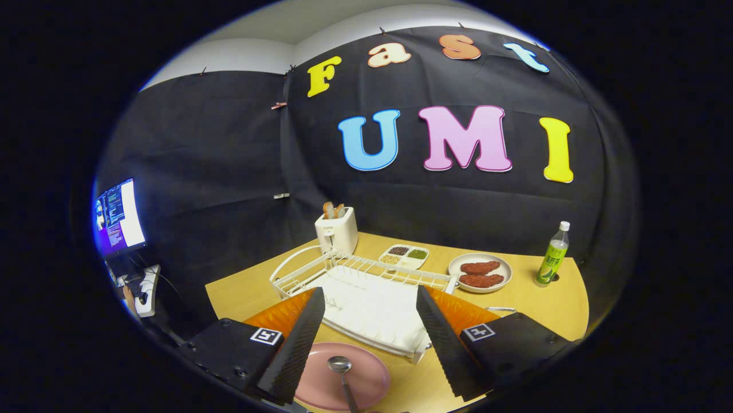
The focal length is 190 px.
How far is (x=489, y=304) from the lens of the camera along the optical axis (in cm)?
34.4

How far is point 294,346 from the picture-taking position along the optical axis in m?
0.063

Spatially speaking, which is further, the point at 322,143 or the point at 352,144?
the point at 322,143

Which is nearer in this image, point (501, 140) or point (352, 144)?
point (501, 140)

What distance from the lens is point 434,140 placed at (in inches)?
26.12

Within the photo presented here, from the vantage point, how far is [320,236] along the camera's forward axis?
2.138 ft

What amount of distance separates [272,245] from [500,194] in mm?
1256

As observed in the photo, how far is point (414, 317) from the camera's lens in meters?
0.352

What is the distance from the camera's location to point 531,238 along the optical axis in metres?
0.562

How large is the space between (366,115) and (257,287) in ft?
3.020

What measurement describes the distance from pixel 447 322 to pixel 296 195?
3.775 feet

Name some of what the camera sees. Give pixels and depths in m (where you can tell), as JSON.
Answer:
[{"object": "white toaster", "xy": [337, 230], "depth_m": 0.643}, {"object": "spoon", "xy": [342, 373]}, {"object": "lit screen", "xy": [119, 217]}, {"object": "pink plate", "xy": [366, 373]}, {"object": "small white dish", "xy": [405, 256], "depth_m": 0.645}, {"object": "white wire dish rack", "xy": [355, 281]}]

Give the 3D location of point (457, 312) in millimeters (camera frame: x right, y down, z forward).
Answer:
(54, 70, 92)

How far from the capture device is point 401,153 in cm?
74.8

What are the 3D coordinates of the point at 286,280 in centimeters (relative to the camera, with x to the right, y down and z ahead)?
(-23.9, 21.4, 46.0)

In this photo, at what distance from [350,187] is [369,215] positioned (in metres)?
0.190

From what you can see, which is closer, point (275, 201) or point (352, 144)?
point (352, 144)

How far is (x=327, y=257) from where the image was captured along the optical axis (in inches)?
22.95
